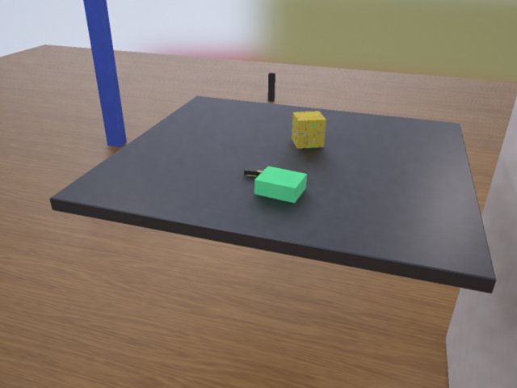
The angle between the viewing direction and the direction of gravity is 61 degrees.
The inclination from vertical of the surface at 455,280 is 0 degrees.
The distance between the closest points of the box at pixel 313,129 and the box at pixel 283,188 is 186 millimetres.
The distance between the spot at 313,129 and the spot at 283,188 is 276 millimetres.
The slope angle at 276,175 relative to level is 0 degrees.
